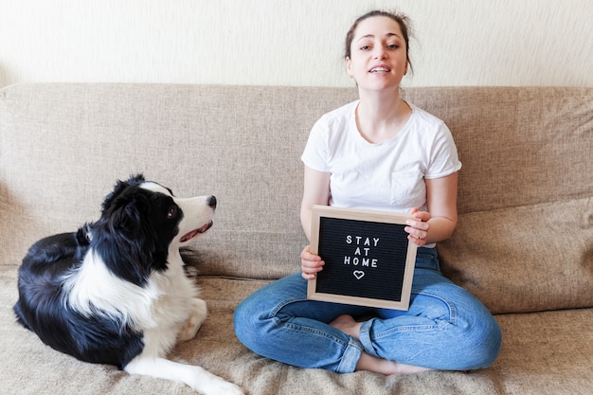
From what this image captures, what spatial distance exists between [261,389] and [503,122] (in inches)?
48.7

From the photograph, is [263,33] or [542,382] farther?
[263,33]

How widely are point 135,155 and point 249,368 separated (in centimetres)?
88

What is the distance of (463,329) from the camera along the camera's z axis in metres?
1.37

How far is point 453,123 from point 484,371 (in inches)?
33.4

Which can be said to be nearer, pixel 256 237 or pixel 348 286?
pixel 348 286

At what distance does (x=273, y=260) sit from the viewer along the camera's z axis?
186 cm

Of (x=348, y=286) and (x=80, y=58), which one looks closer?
(x=348, y=286)

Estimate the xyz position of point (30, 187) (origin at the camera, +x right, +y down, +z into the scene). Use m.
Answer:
(-0.99, -0.04, 1.85)

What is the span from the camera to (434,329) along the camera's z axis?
139 cm

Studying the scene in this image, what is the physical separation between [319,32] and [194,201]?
0.89 meters

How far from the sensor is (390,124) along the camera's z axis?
1.61 m

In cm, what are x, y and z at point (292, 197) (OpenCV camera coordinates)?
(-2, 0, 182)

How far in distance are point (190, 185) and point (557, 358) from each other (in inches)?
52.1

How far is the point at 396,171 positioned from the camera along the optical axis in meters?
1.57

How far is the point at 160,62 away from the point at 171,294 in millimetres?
989

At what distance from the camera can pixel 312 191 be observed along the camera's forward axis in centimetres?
167

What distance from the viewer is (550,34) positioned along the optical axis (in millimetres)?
1945

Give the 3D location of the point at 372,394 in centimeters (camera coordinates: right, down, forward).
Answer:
(20, 53, 133)

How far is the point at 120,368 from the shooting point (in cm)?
146

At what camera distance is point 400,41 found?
1509 millimetres
